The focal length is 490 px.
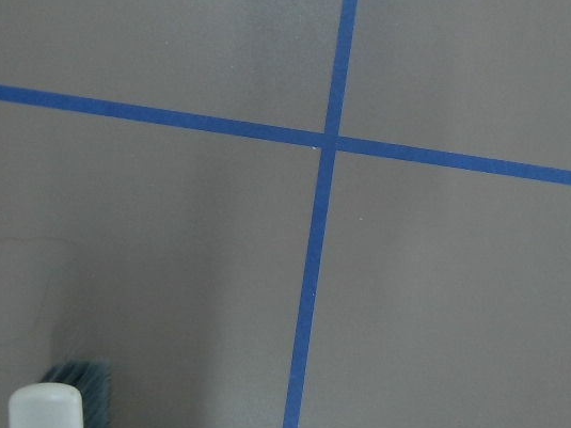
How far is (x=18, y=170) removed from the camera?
12.69 inches

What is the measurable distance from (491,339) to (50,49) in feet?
1.14

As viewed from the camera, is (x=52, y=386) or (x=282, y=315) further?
(x=282, y=315)

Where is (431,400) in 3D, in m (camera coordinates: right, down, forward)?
(0.098, 0.125, 0.324)

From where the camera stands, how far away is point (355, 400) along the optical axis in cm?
32.2

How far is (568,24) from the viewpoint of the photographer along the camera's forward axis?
13.38 inches

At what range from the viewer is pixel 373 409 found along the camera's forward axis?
12.68 inches

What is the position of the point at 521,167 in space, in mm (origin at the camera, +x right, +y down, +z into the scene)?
(161, -32, 333)

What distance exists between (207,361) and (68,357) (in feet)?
0.29

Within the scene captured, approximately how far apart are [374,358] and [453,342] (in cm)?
5.5

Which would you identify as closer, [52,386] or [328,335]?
[52,386]

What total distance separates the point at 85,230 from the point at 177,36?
0.14 meters

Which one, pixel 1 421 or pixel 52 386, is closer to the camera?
pixel 52 386

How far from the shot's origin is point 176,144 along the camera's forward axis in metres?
0.33

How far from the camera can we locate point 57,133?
324mm

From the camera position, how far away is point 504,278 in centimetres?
32.9

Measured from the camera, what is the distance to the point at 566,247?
33.2 cm

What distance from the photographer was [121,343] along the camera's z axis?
0.32m

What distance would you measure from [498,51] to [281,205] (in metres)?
0.18

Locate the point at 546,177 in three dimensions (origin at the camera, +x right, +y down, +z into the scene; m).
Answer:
(0.180, -0.025, 0.334)

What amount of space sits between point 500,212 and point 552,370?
0.11 metres
